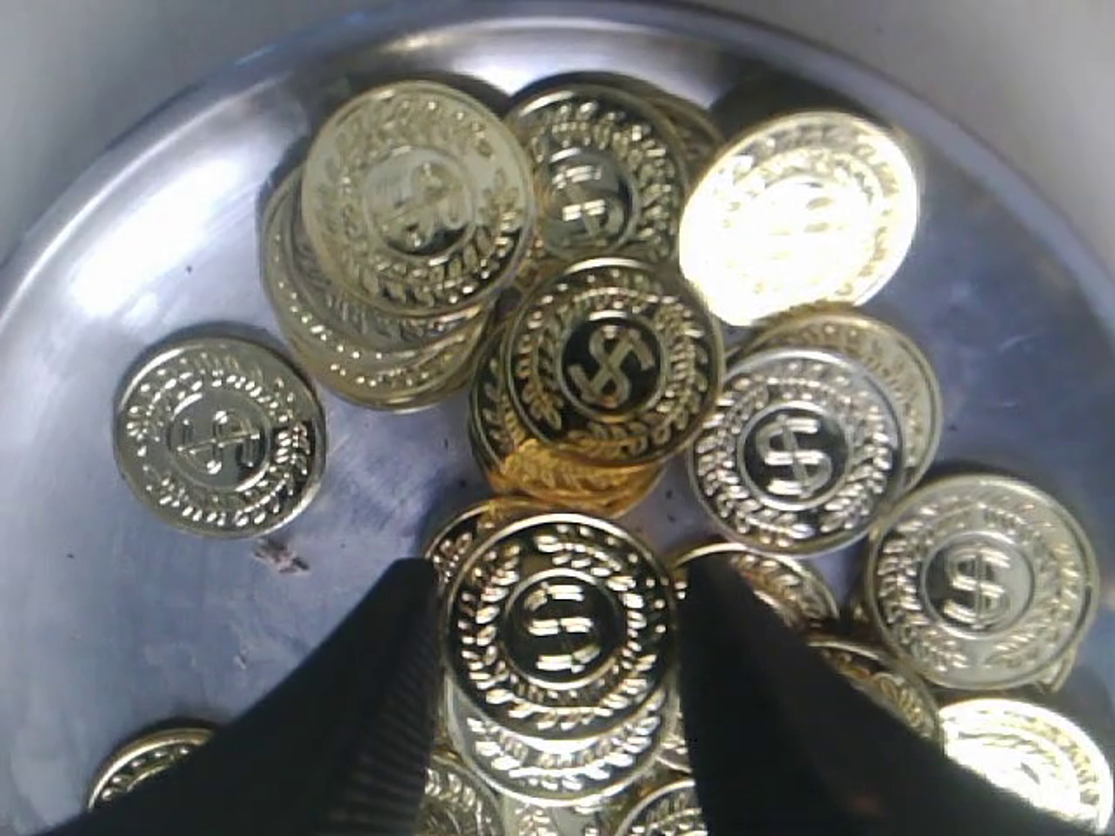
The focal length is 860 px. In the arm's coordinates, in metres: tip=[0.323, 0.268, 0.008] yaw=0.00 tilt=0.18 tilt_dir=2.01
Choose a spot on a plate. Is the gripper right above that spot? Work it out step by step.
Plate: pixel (136, 622)
Going straight down, the gripper lands at: (565, 625)
Gap right in the image ≈ -0.075 m
Gap up in the image ≈ -0.014 m
Image right, in the arm's axes = (cos(yaw), sin(yaw)) = (cos(0.00), sin(0.00)) = (1.000, 0.000)
Image up, in the arm's axes = (-sin(yaw), cos(yaw)) = (0.000, 1.000)
Move = gap right * image right + gap up * image up = -0.075 * (1.000, 0.000) + (-0.014) * (0.000, 1.000) = (-0.075, -0.014) m
Target = tip + move = (0.323, 0.268) + (-0.075, -0.014) = (0.248, 0.254) m
Length of the move = sqrt((-0.075)^2 + (-0.014)^2) = 0.076 m
Lined up (within 0.02 m)? 0.076 >= 0.02, so no
